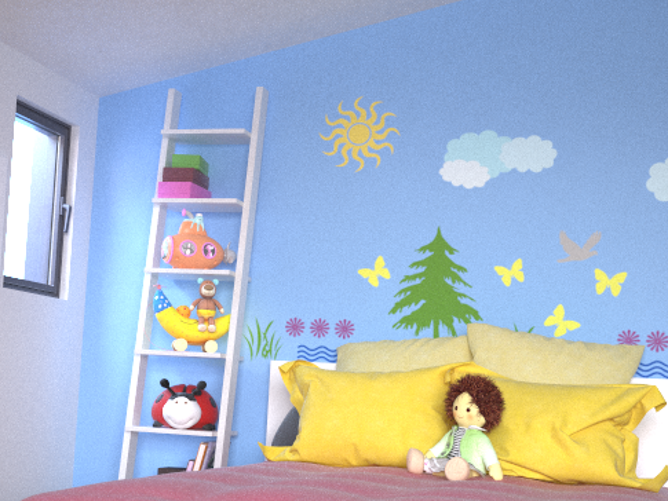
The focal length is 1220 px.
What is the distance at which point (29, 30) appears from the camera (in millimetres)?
4162

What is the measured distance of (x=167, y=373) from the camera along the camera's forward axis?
4.72 m

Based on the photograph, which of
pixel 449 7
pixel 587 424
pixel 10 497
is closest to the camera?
pixel 587 424

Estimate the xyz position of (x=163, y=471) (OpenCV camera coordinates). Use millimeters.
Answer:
(-633, 819, 4464)

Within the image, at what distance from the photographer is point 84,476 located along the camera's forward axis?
4.76 m

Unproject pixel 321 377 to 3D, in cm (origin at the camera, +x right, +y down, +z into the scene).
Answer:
(-4, 42, 396)

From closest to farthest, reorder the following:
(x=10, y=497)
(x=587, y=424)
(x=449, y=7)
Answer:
(x=587, y=424) → (x=10, y=497) → (x=449, y=7)

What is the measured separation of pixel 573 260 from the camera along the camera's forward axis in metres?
4.40

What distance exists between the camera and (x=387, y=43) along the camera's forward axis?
468cm

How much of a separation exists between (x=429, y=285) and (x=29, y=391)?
1522 mm

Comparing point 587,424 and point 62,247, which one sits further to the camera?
point 62,247

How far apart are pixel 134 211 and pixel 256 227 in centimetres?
52

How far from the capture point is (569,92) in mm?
4476

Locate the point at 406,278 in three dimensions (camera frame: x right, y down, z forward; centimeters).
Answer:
(27, 11, 454)

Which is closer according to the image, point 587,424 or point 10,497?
point 587,424

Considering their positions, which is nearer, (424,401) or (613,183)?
(424,401)

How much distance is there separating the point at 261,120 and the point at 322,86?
276 millimetres

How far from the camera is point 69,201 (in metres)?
4.76

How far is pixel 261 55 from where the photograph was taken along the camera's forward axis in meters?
4.80

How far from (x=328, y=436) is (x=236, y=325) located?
2.57 feet

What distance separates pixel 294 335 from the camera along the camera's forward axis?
462 centimetres

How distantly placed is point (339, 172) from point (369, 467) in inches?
53.7

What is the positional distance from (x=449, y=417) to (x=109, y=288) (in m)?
1.75
